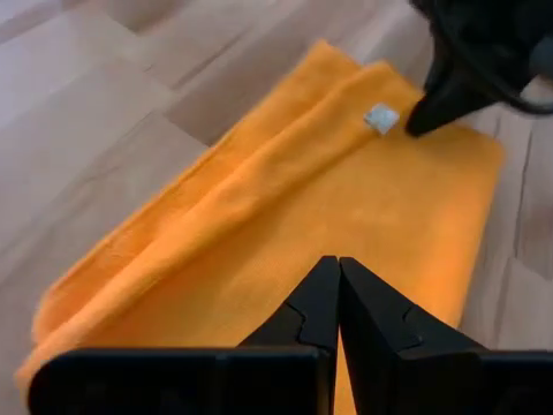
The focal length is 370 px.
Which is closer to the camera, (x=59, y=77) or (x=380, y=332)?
(x=380, y=332)

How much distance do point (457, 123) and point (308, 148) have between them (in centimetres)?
15.5

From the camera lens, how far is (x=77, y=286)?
0.184 m

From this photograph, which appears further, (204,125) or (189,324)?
(204,125)

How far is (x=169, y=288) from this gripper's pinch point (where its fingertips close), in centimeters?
11.8

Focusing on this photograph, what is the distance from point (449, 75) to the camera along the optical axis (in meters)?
0.263

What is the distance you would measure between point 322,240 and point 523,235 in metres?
0.180

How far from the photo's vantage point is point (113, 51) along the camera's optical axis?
0.843 feet

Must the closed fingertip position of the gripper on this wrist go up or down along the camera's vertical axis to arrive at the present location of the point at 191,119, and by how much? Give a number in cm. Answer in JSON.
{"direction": "up", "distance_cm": 7.7}

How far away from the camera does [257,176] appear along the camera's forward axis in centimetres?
24.1

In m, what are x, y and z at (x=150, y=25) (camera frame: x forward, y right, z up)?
(0.276, -0.090, 0.130)

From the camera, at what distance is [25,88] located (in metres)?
0.227

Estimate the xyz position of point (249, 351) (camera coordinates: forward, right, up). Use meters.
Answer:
(0.036, -0.003, -0.014)

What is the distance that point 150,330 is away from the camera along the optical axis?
18.5 cm

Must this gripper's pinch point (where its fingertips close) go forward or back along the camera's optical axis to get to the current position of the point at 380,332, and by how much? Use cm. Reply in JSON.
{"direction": "back", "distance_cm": 4.5}

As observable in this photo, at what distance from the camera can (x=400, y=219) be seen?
0.258m

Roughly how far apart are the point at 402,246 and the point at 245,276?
0.110 m

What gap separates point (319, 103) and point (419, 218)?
11.5 centimetres

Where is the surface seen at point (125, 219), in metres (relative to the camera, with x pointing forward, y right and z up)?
(0.207, -0.081, -0.007)

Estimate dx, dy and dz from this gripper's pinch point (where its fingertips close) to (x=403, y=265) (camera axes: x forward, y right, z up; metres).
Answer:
(0.133, 0.065, -0.019)

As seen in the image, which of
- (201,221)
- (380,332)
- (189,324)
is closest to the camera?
(380,332)

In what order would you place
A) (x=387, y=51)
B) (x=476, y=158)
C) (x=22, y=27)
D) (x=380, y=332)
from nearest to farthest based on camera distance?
(x=380, y=332)
(x=22, y=27)
(x=476, y=158)
(x=387, y=51)

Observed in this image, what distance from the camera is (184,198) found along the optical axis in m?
0.222

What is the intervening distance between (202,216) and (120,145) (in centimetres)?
6.4

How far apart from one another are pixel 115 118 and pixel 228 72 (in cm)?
8.8

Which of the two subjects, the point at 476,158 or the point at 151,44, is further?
the point at 476,158

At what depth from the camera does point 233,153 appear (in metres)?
0.245
